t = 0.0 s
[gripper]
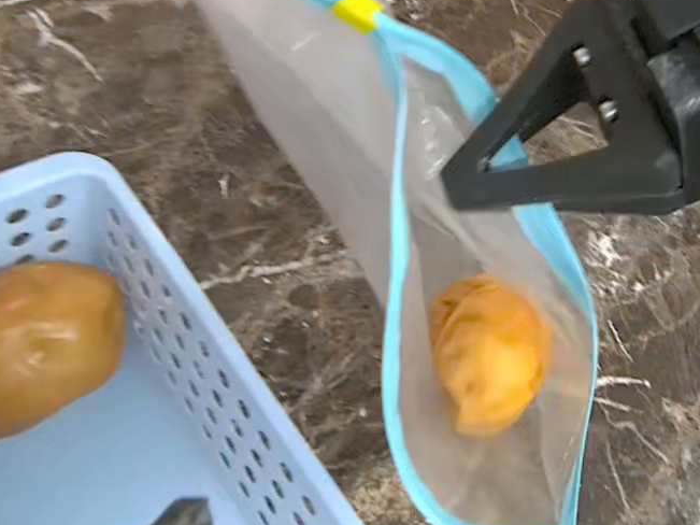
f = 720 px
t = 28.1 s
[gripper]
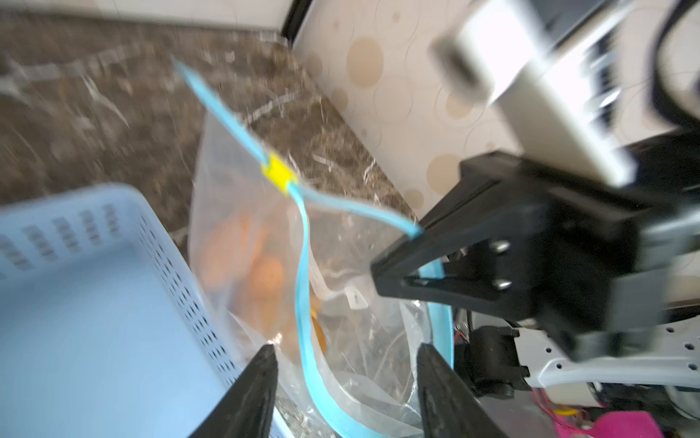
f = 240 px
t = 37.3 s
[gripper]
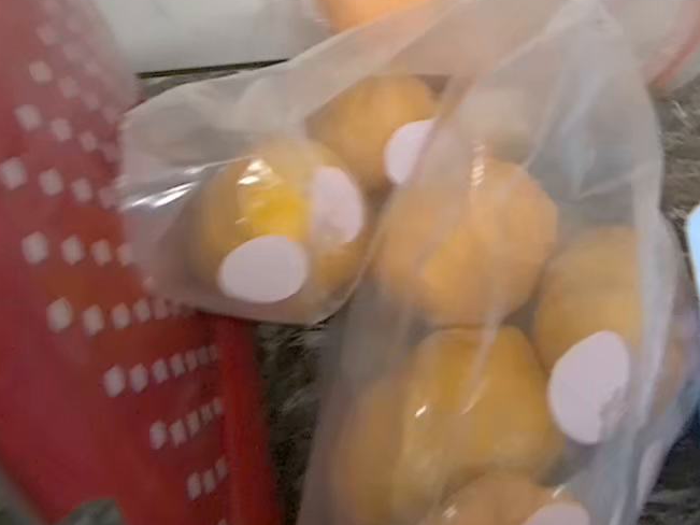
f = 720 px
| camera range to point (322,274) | 235 mm |
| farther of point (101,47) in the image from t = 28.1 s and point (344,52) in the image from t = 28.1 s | point (344,52) in the image from t = 28.1 s |
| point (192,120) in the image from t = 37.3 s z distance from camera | 232 mm |
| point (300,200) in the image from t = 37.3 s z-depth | 222 mm |
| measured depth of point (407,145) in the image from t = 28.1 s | 644 mm |
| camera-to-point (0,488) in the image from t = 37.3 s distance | 178 mm |
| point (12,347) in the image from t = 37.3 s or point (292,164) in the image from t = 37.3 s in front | point (12,347) in the image from t = 37.3 s |
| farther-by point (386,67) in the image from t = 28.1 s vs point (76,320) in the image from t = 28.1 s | 373 mm |
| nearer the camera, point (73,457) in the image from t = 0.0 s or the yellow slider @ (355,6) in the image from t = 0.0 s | the yellow slider @ (355,6) in the image from t = 0.0 s |
